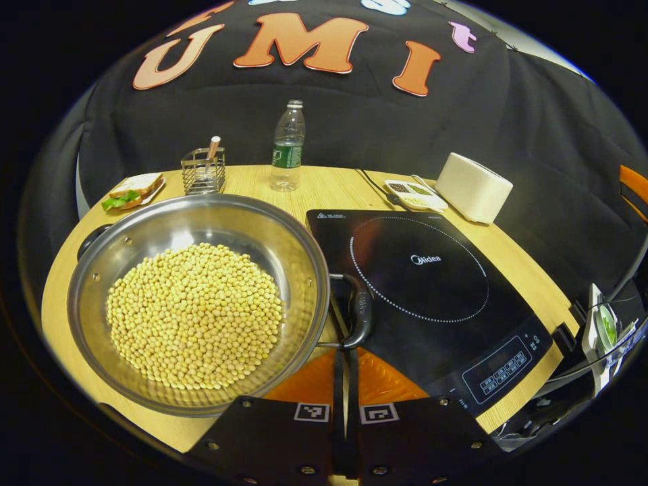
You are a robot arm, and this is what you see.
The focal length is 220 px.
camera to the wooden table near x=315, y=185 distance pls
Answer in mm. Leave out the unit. 512
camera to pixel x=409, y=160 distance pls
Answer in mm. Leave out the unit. 757
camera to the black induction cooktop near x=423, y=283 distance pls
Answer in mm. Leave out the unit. 216
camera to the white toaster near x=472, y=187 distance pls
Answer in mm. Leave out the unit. 433
